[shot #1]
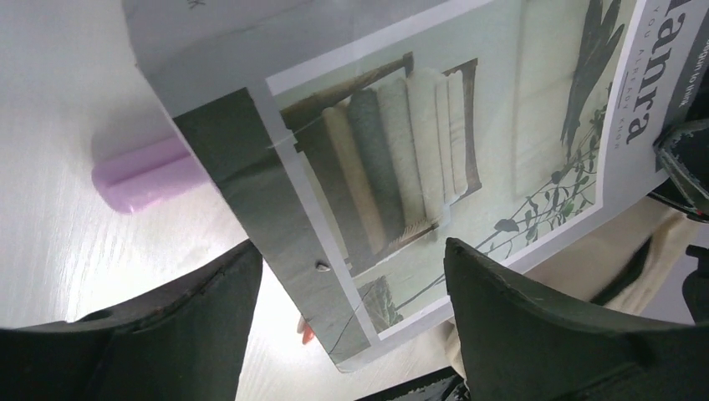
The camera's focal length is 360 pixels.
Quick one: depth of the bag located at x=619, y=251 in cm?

31.2 centimetres.

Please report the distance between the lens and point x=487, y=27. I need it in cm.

10.9 centimetres.

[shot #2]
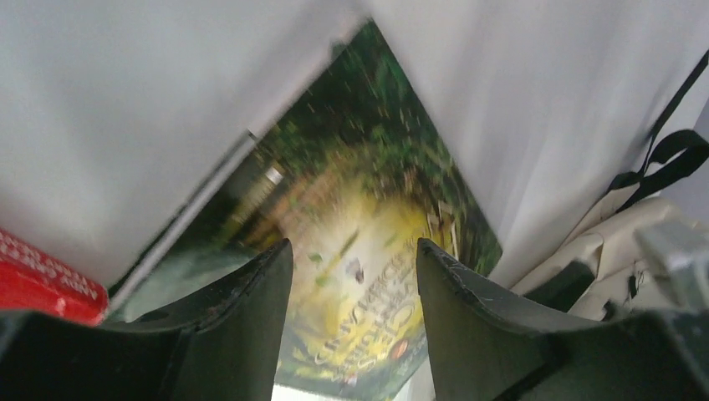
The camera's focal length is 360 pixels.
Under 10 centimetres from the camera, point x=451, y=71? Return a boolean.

False

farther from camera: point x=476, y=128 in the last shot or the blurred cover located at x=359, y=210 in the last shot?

Point x=476, y=128 in the last shot.

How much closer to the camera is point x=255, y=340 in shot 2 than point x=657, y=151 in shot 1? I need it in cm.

9.2 centimetres.

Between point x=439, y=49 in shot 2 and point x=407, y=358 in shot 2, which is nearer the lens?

Point x=439, y=49 in shot 2.

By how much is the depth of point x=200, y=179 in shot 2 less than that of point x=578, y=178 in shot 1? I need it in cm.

4.2 centimetres.

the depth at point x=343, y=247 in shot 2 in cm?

17.2 centimetres.

